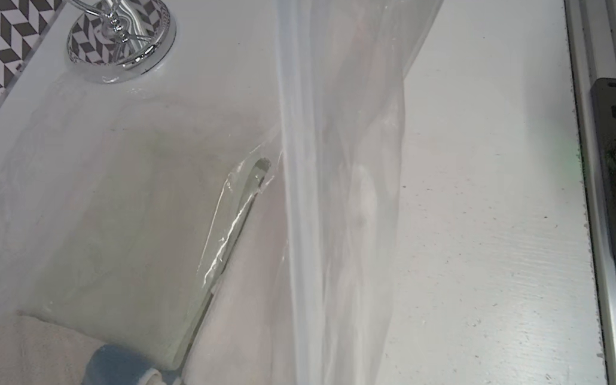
Could you estimate how far point (482, 168) is from the camera? Roughly is fine. Tell me briefly. Approximately 40cm.
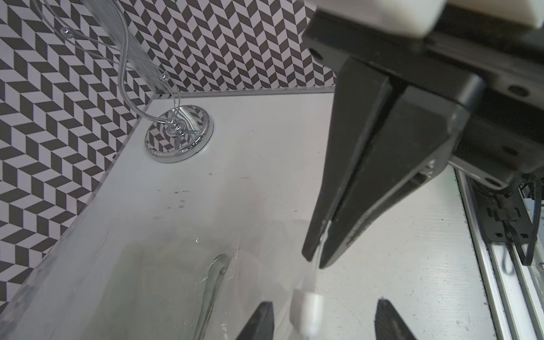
Could you estimate how far point (217, 5) is from the camera? Roughly is fine. Tell me briefly. Approximately 50cm.
